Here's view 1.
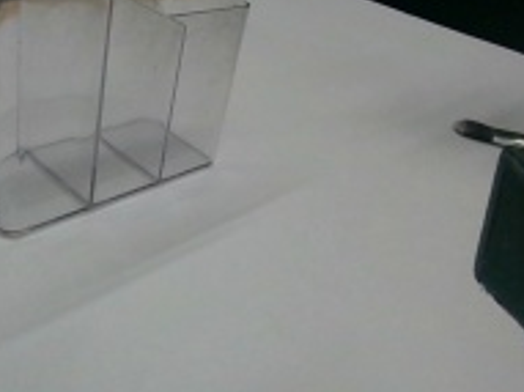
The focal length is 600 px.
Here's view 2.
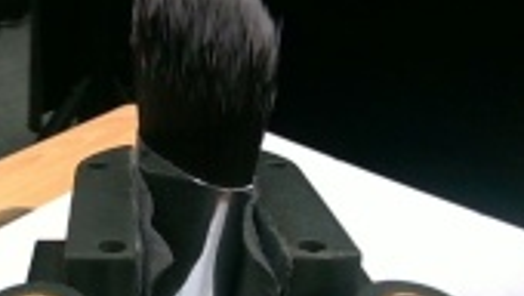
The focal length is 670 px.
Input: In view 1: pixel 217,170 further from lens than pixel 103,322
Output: yep
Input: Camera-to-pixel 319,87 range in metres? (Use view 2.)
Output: about 1.129 meters
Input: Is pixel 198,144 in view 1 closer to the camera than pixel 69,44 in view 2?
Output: yep
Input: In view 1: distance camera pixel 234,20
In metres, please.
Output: about 0.270 meters
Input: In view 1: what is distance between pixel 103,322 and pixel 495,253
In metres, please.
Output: about 0.153 meters
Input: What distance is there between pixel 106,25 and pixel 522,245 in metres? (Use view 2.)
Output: about 1.099 meters
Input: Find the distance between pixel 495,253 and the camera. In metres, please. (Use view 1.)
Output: about 0.093 meters
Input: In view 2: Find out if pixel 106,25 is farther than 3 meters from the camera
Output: nope
